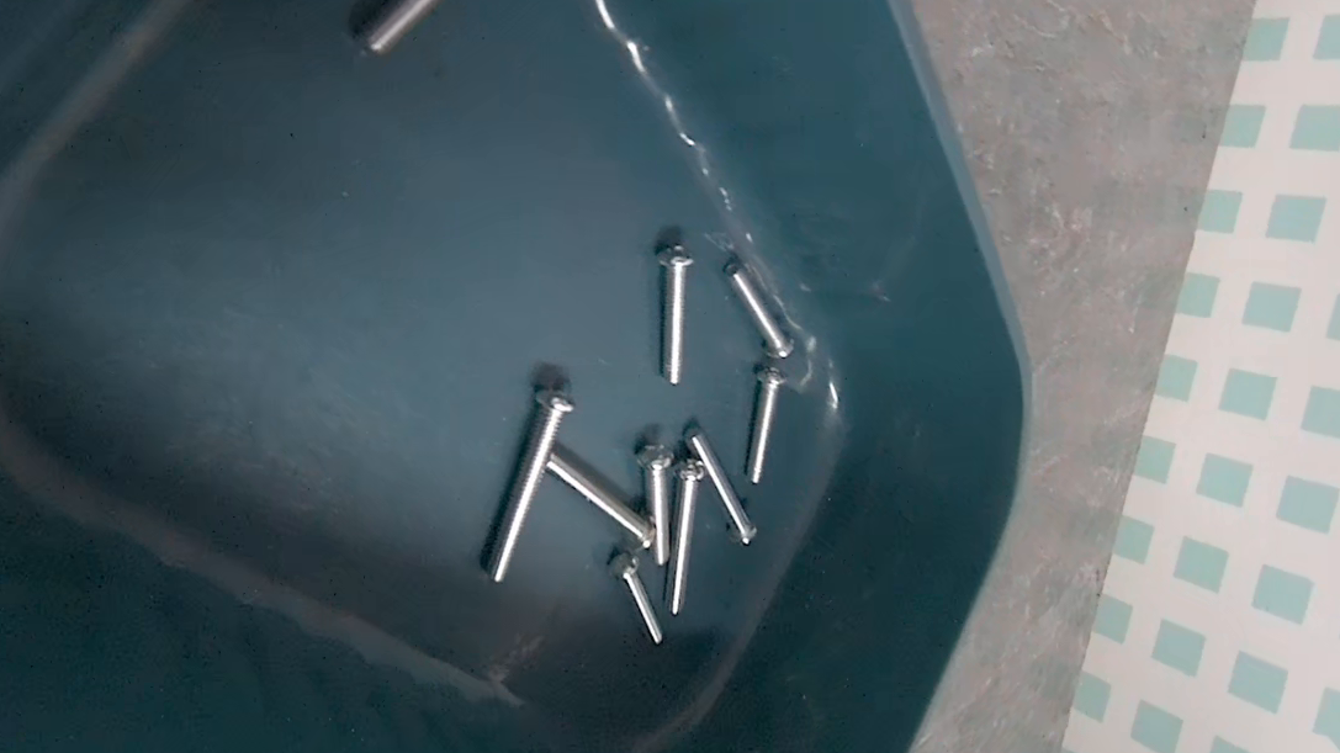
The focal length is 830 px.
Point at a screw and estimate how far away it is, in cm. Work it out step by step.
Position in the image: (554, 404)
Edge pixels: (486, 567), (558, 389)
Apparent size = √((558 − 486)² + (567 − 389)²) = 192 px
True size ≈ 4.2 cm
Distance from the camera = focal length × true size / apparent size = 830 × 4.2 / 192 = 18.2 cm
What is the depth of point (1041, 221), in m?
0.374
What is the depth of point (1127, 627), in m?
0.627
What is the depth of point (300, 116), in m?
0.143
